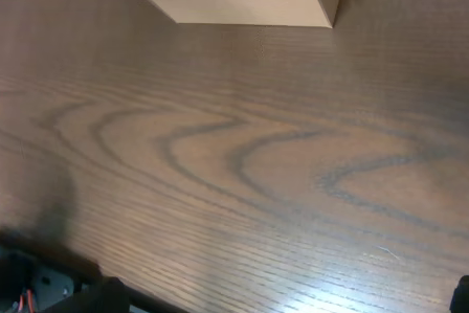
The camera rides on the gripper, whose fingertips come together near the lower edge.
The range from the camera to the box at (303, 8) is 30 centimeters.
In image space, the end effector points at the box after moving up.
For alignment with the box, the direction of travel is right.
